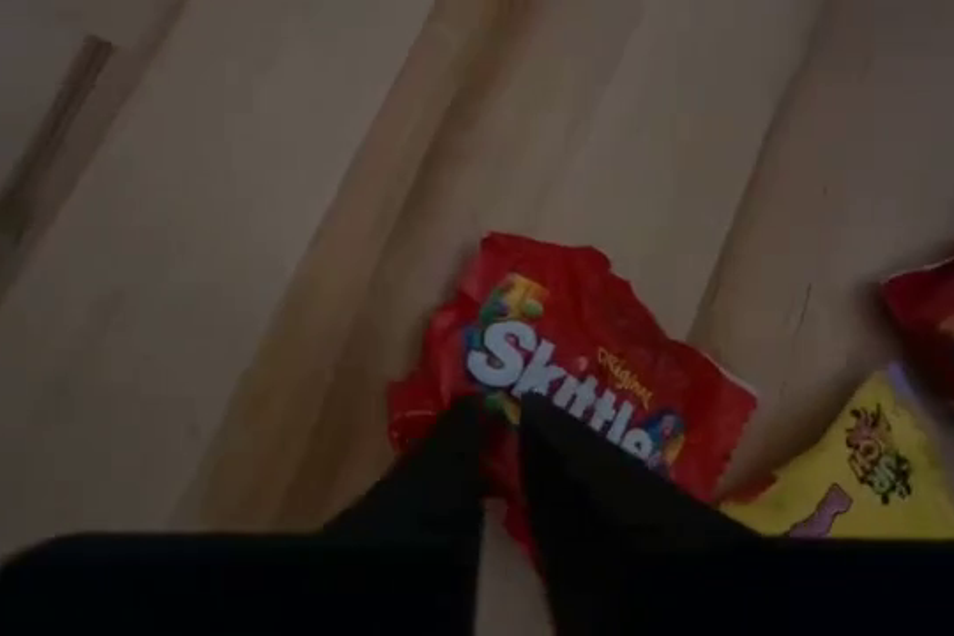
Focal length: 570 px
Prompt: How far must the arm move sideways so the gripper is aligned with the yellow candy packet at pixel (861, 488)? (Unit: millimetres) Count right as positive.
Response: 94

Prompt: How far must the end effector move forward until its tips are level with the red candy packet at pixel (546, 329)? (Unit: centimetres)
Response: 0.8

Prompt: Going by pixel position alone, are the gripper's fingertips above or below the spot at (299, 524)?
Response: Above.

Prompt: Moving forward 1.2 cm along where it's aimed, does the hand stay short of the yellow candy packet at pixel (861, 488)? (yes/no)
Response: Yes.

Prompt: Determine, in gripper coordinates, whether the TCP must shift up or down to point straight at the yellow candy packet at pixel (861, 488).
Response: down

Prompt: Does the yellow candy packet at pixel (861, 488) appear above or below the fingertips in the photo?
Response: Below.

